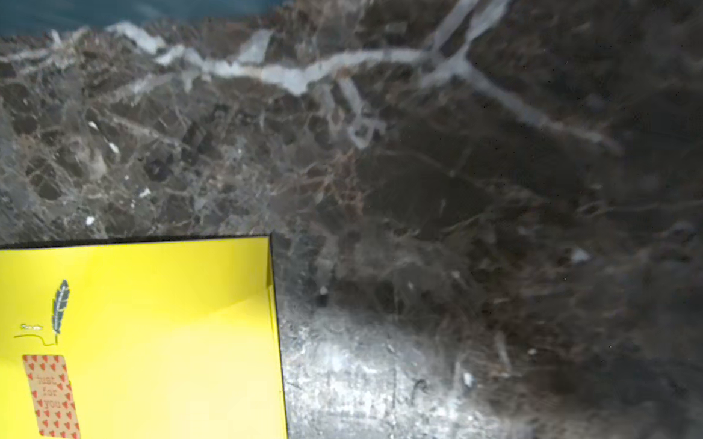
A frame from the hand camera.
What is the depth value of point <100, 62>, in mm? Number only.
143

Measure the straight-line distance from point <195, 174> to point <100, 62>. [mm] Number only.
54

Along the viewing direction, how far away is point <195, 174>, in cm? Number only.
13.8

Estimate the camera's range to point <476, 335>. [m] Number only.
0.121

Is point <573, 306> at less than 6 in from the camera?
yes

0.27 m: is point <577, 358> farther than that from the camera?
no

